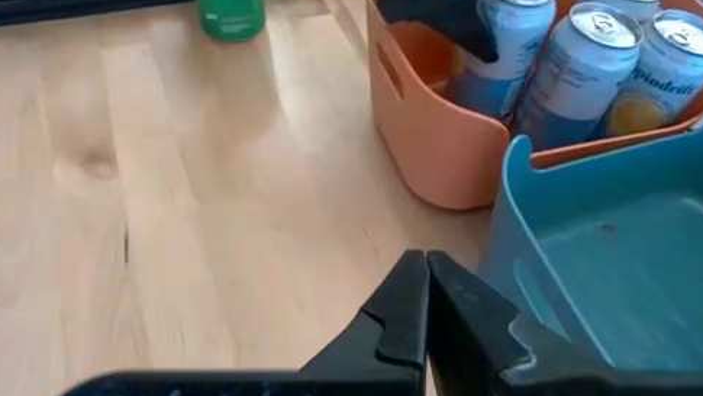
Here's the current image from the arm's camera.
Operator: Which is further into the scene, the others located at (592, 48) or the point at (255, 13)?
Robot: The farther one is the point at (255, 13).
Operator: please estimate depth for the point at (345, 264)
Roughly is fine.
Robot: It's 34 cm away.
Operator: Need depth of the point at (642, 189) from the camera. Roughly is fine.
Robot: 37 cm from the camera.
Operator: Which of these is closer to the viewer: the point at (83, 19) or the point at (654, 44)?
Robot: It looks like the point at (654, 44) is nearer.
Operator: i need the depth for the point at (590, 315)
Roughly is fine.
Robot: I'd say 33 cm.
Operator: Give me the depth of the point at (505, 41). Roughly is fine.
Robot: Close to 33 cm.
